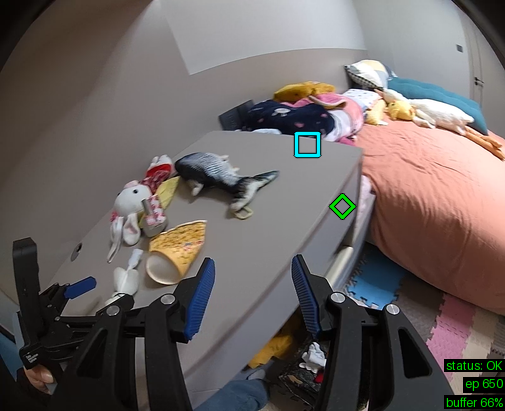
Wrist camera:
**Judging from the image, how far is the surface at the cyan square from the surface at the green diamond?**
6.0 in

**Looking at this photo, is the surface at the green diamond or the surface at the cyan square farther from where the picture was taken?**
the surface at the cyan square

